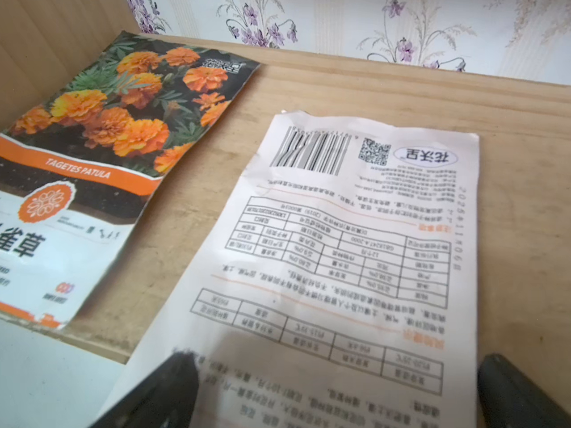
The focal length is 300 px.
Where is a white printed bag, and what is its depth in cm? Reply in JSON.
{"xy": [344, 257], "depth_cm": 12.2}
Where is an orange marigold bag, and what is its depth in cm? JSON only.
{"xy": [84, 154], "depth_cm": 15.9}
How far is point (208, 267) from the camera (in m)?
0.120
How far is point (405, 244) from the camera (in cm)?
12.4
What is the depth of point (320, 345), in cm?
10.3
